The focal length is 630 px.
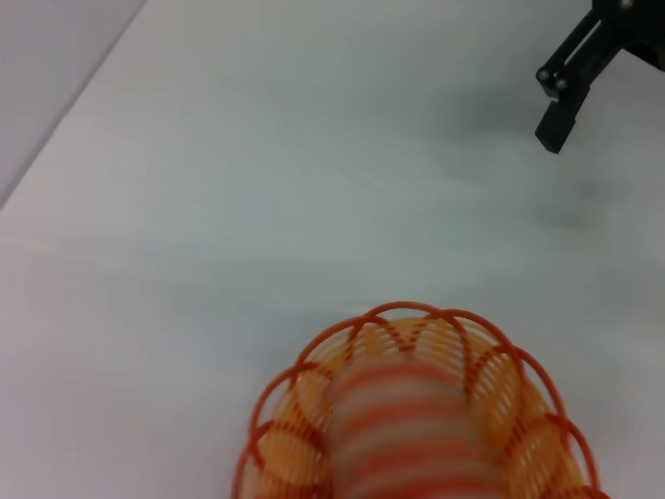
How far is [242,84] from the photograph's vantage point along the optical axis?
47.2cm

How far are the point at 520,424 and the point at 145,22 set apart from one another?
1.468ft

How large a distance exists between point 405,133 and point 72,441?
0.885 feet

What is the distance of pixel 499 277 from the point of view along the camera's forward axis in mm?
343

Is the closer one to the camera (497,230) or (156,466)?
(156,466)

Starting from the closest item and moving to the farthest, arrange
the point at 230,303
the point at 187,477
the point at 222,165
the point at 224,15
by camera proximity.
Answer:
1. the point at 187,477
2. the point at 230,303
3. the point at 222,165
4. the point at 224,15

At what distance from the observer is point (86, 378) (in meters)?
0.327

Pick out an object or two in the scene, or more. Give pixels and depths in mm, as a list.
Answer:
- basket (497, 397): 269 mm

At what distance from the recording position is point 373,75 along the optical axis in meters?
0.464

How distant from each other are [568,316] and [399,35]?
270 millimetres

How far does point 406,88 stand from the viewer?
1.480ft

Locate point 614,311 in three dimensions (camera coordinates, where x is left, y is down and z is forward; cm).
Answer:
(-14.7, 3.0, 32.4)

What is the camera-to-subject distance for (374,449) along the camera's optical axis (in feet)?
0.786

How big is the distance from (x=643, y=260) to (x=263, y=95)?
274mm

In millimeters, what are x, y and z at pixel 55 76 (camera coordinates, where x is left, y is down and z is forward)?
(189, -124, 449)

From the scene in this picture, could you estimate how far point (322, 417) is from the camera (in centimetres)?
27.1

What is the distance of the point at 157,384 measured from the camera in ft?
1.055

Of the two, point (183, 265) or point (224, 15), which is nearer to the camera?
point (183, 265)
